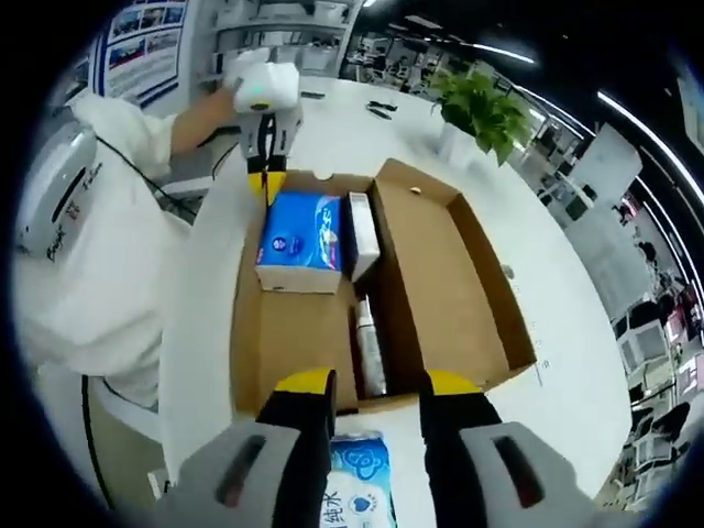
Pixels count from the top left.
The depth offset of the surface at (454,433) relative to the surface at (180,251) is -205 millimeters.
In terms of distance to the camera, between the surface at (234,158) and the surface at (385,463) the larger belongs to the surface at (234,158).
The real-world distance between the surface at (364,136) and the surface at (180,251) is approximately 583 millimeters.
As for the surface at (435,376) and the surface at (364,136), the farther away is the surface at (364,136).
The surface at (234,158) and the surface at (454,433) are 580 millimeters apart.
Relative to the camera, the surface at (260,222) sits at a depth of 251 millimeters.
